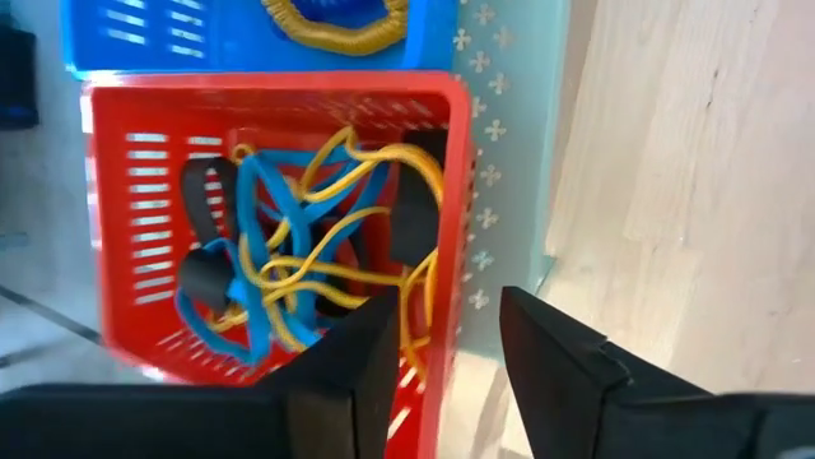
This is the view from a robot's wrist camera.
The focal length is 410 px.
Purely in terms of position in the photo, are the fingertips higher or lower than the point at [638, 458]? higher
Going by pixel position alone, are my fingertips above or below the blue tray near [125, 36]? below
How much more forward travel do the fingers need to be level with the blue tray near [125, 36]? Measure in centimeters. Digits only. 8.8
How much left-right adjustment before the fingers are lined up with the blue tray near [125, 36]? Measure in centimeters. left 12.8
